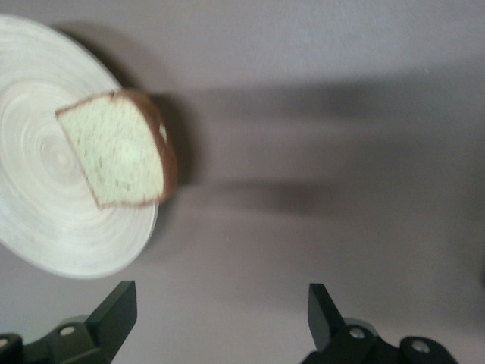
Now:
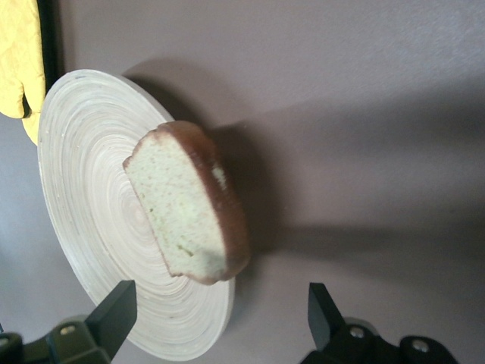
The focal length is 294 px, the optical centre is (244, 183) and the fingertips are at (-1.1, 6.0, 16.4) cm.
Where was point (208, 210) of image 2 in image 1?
[154, 154]
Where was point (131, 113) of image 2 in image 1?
[69, 68]
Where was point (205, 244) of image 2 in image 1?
[146, 178]
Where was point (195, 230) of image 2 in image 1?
[137, 169]
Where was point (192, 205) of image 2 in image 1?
[137, 151]
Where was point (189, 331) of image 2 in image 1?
[111, 251]
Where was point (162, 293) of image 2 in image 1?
[83, 225]
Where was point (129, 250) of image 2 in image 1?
[46, 190]
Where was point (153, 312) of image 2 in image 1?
[71, 243]
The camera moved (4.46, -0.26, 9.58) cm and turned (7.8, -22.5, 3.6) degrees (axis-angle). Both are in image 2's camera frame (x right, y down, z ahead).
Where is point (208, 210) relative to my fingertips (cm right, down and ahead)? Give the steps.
Match in image 1: (154, 154)
Lens distortion: small
Corrected for the turn = (154, 154) rotated by (-7.8, 22.5, -3.6) degrees = (272, 197)
Disparity in x = 272 - 208 = 64 px
Pixels from centre = 272 - 244 = 28 px
Depth = (focal length × move right - pixels from centre × move ahead) / disparity = (294 × 4.46 - 28 × 9.58) / 64 = (1311.24 - 268.24) / 64 = 1043 / 64 = 16.3 cm
Right of the camera = (x - centre x) × depth / focal length = (208 - 244) × 16.3 / 294 = -2.0 cm
Down from the camera = (y - centre y) × depth / focal length = (210 - 183) × 16.3 / 294 = 1.5 cm
Offset = (right, down, depth) - fingertips = (-2.0, 1.5, 16.3) - (-1.1, 6.0, 16.4) = (-0.9, -4.5, -0.1) cm
Between the fingers? no
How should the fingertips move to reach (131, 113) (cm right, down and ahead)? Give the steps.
Match in image 1: (69, 68)
Lens distortion: small
Corrected for the turn = (69, 68) rotated by (-7.8, 22.5, -3.6) degrees = (200, 130)
Disparity in x = 200 - 131 = 69 px
Pixels from centre = 200 - 244 = -44 px
Depth = (focal length × move right - pixels from centre × move ahead) / disparity = (294 × 4.46 - (-44) × 9.58) / 69 = (1311.24 - (-421.52)) / 69 = 1732.76 / 69 = 25.1 cm
Right of the camera = (x - centre x) × depth / focal length = (131 - 244) × 25.1 / 294 = -9.6 cm
Down from the camera = (y - centre y) × depth / focal length = (113 - 183) × 25.1 / 294 = -6.0 cm
Offset = (right, down, depth) - fingertips = (-9.6, -6.0, 25.1) - (-1.1, 6.0, 16.4) = (-8.5, -12.0, 8.7) cm
Between the fingers? no
